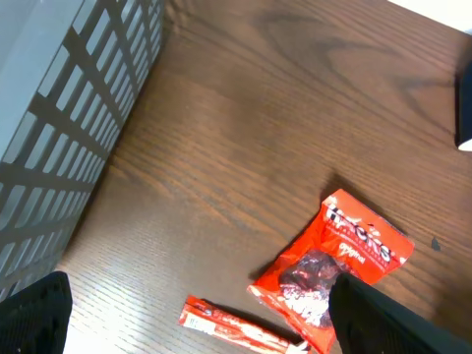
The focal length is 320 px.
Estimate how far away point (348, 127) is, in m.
0.395
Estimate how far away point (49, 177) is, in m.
0.205
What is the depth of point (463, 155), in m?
0.394
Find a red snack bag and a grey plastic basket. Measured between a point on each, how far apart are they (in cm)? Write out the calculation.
Red snack bag: pixel (349, 242), depth ≈ 34.7 cm
Grey plastic basket: pixel (6, 119), depth ≈ 11.9 cm
Offset in the image plane ≈ 25.4 cm
Depth offset = 34.7 - 11.9 = 22.8 cm
Total distance = √(offset in the image plane² + depth offset²) = √(25.4² + 22.8²) = 34.1 cm
